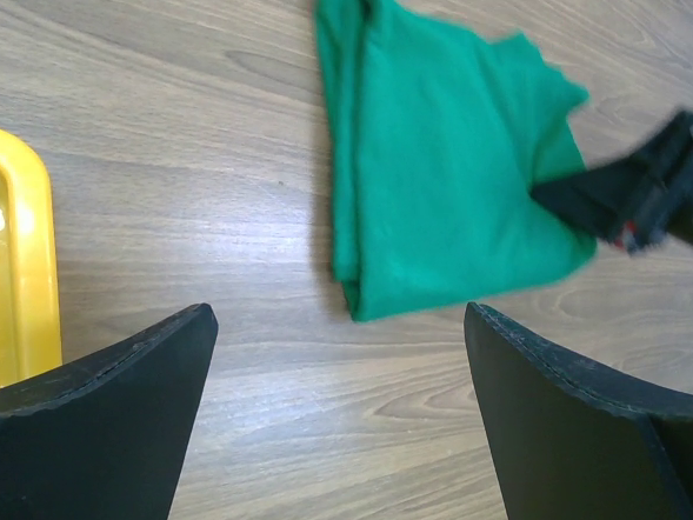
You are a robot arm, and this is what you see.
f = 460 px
Farther one, the spot at pixel (x=635, y=277) or the spot at pixel (x=394, y=314)? Format: JSON
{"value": "spot at pixel (x=635, y=277)"}
Farther one, the spot at pixel (x=186, y=358) or the spot at pixel (x=419, y=99)? Format: JSON
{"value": "spot at pixel (x=419, y=99)"}
Farther one, the spot at pixel (x=455, y=226) or the spot at pixel (x=108, y=210)? Format: JSON
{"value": "spot at pixel (x=455, y=226)"}
Tell me the distance from the viewpoint to the spot at pixel (x=500, y=160). I need it in meters. Format: JSON
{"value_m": 0.366}
How far is it from the spot at pixel (x=108, y=210) over to the spot at pixel (x=455, y=226) in meters? Format: JSON
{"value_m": 0.228}
